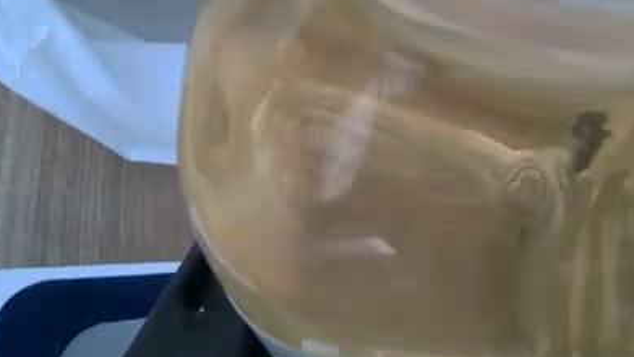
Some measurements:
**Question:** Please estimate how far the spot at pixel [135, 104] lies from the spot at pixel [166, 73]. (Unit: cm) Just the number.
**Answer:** 2.7

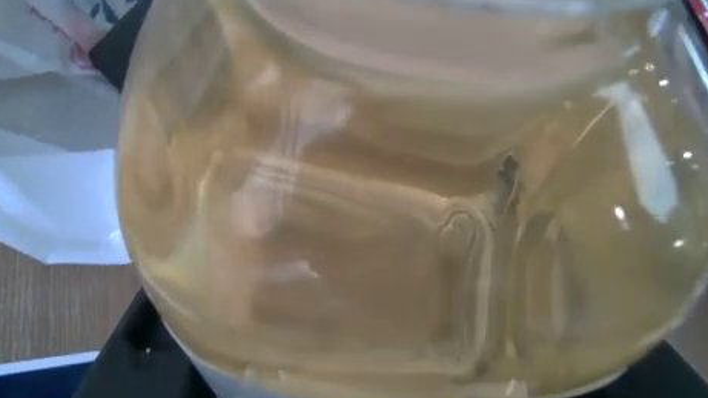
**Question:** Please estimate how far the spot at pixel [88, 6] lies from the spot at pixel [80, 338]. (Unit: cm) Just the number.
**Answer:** 20.1

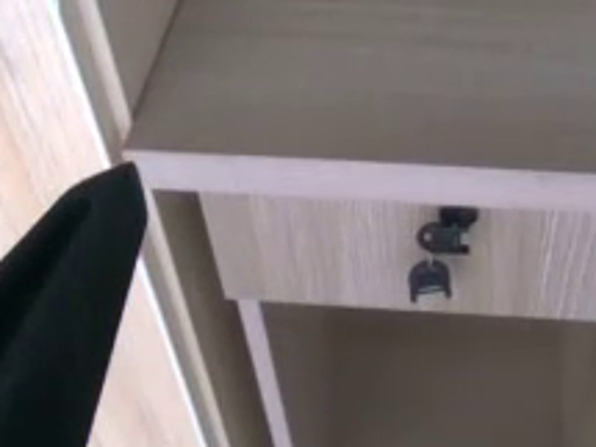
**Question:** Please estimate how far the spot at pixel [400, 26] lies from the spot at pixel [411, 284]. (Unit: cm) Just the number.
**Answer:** 15.4

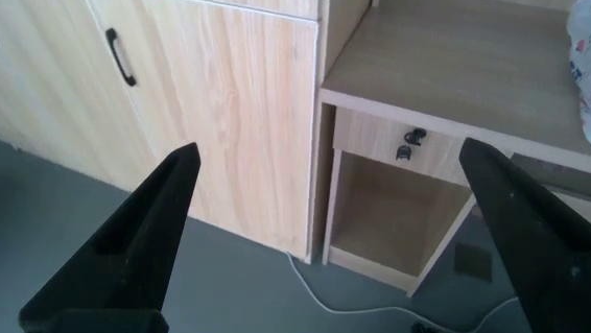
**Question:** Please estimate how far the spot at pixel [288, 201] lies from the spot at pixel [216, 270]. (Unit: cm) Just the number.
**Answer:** 44.3

